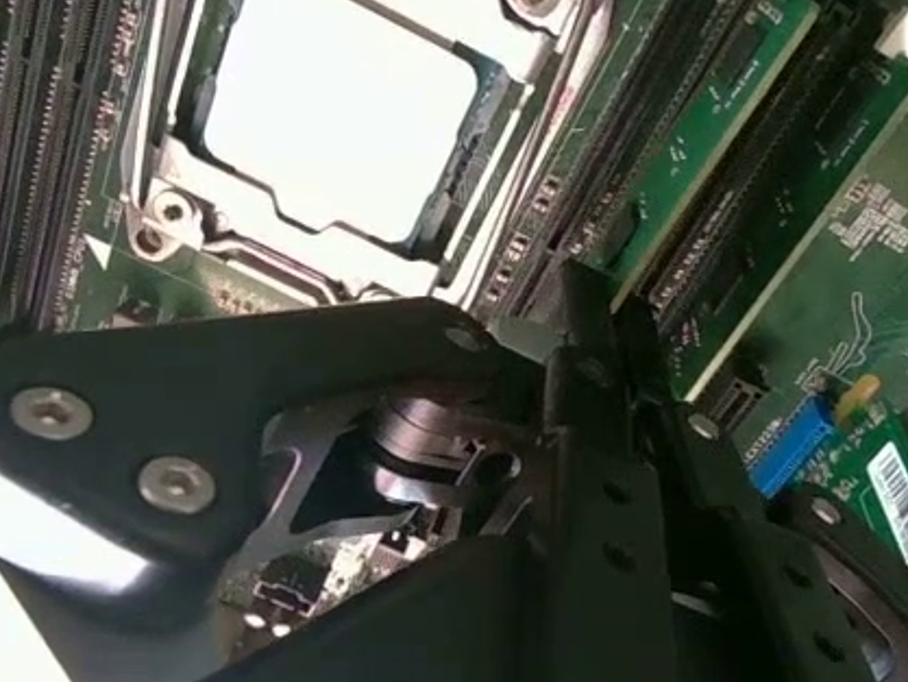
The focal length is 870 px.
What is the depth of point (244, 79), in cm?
15.7
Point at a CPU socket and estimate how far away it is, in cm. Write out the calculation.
Location: (373, 55)
Edges: (150, 41), (569, 114)
Span in the image = sqrt((569 - 150)^2 + (114 - 41)^2) = 425 px
Physical span ≈ 7.8 cm
Depth = focal length * physical span / span in the image = 870 * 7.8 / 425 = 16.0 cm
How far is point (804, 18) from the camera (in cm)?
13.4
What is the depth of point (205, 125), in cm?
16.4
